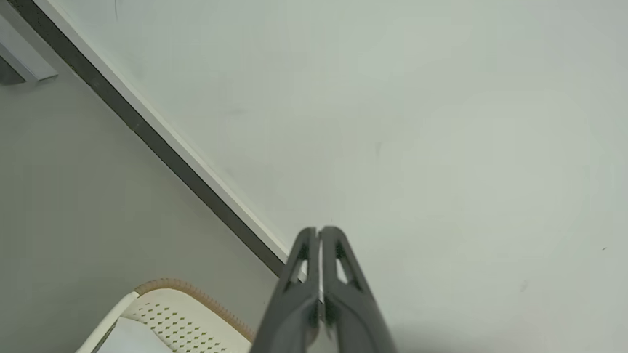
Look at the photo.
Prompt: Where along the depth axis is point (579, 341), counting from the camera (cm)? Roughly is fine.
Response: Approx. 74 centimeters

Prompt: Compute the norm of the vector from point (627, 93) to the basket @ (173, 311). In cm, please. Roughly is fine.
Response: Approx. 72 centimeters

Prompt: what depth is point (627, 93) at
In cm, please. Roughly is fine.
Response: Approx. 52 centimeters

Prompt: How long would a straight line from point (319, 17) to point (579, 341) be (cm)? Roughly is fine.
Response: Approx. 85 centimeters

